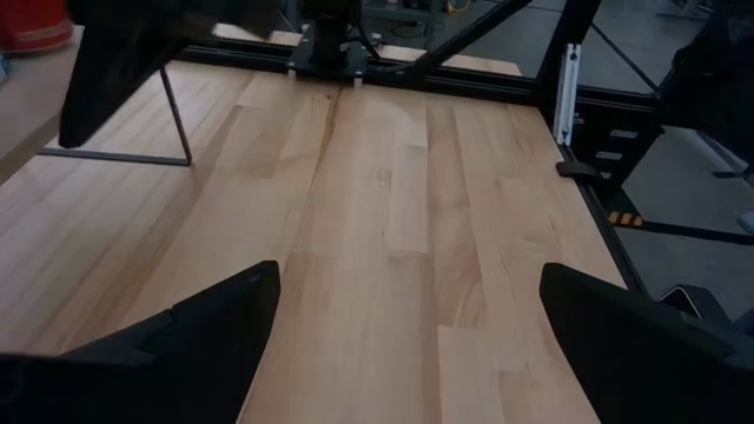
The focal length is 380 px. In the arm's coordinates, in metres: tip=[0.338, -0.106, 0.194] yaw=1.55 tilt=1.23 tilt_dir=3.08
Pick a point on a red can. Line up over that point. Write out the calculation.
Red can: at (35, 22)
Where the gripper would land: below the picture
Offset right in the picture: about -0.259 m
Offset up in the picture: about 0.225 m
Picture right, in the arm's axes = (cos(yaw), sin(yaw)) = (cos(1.55), sin(1.55)) = (0.021, 1.000)
Picture up, in the arm's axes = (-sin(yaw), cos(yaw)) = (-1.000, 0.021)
Move = offset right * picture right + offset up * picture up = -0.259 * (0.021, 1.000) + 0.225 * (-1.000, 0.021) = (-0.230, -0.254) m
Target = tip + move = (0.338, -0.106) + (-0.230, -0.254) = (0.108, -0.360) m
Length of the move = sqrt((-0.230)^2 + (-0.254)^2) = 0.343 m
Lined up before the move (within 0.02 m)? 0.343 >= 0.02, so no
